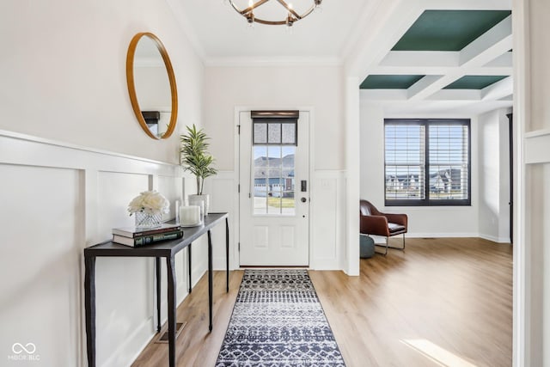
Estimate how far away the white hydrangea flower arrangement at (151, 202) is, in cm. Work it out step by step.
Endpoints: (128, 205), (169, 204)
Real span ≈ 22.3 cm
Span in the image = √((169 − 128)² + (205 − 204)²) = 41 px
Focal length ≈ 280 px
Depth = focal length × real span ÷ span in the image = 280 × 22.3 ÷ 41 = 152.3 cm
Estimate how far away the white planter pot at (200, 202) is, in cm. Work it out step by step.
Endpoints: (204, 193), (204, 215)
Real span ≈ 19.1 cm
Span in the image = 215 − 193 = 22 px
Depth = focal length × real span ÷ span in the image = 280 × 19.1 ÷ 22 = 243.1 cm
